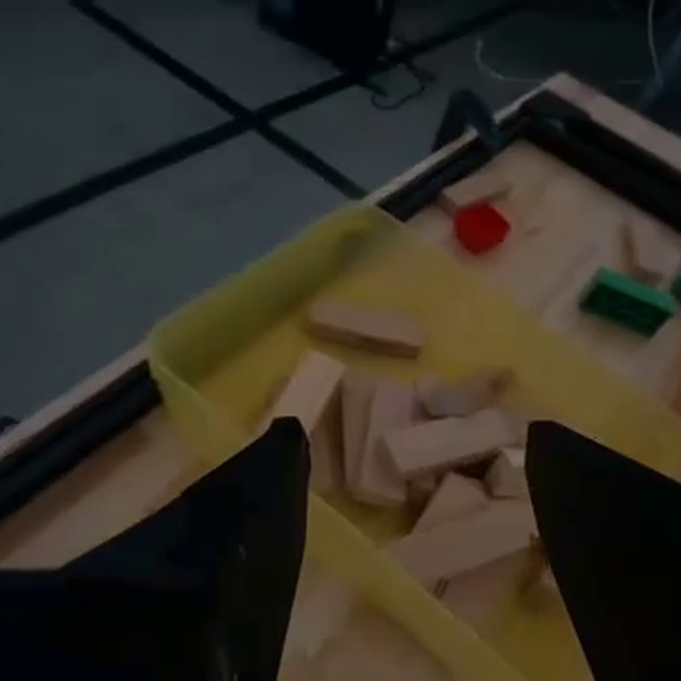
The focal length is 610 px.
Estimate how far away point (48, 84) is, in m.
1.89
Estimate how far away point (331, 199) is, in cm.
183.9
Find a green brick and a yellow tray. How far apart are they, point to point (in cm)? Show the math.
Green brick: at (625, 301), depth: about 47.4 cm
Yellow tray: at (229, 343), depth: about 37.2 cm
Gap across the image: about 28.5 cm
Depth gap = 47.4 - 37.2 = 10.2 cm
Straight-line distance = sqrt(gap across the image^2 + depth gap^2) = sqrt(28.5^2 + 10.2^2) = 30.3 cm
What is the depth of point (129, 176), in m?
1.71
